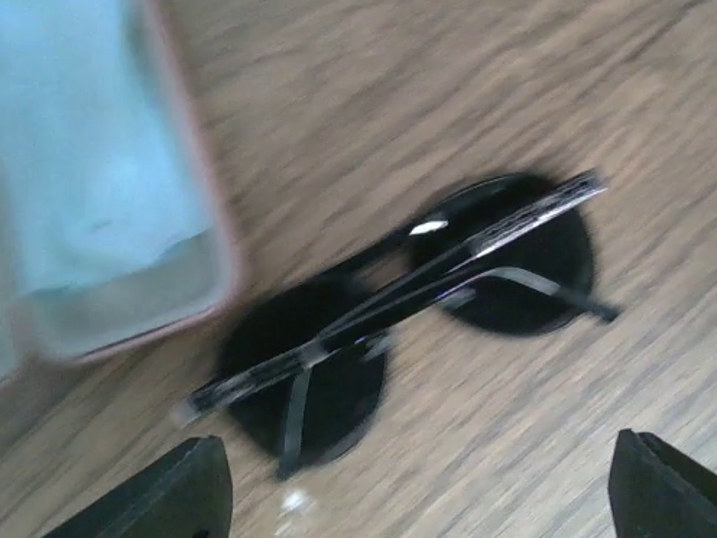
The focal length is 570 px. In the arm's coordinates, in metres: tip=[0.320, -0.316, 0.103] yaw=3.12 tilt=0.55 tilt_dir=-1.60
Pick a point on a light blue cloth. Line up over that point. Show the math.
Light blue cloth: pixel (101, 193)
Where the gripper would land: (420, 400)
Error right in the picture ≈ -0.102 m
Error up in the picture ≈ 0.068 m
Picture right, in the arm's axes = (cos(yaw), sin(yaw)) = (cos(3.12), sin(3.12)) = (-1.000, 0.022)
Picture up, in the arm's axes = (-sin(yaw), cos(yaw)) = (-0.022, -1.000)
Move = error right × picture right + error up × picture up = -0.102 × (-1.000, 0.022) + 0.068 × (-0.022, -1.000) = (0.101, -0.070) m
New position = tip + move = (0.320, -0.316) + (0.101, -0.070) = (0.421, -0.386) m
Length of the move = √(0.101² + (-0.070)²) = 0.123 m
Lined up before moving (within 0.02 m)? 0.123 ≥ 0.02, so no
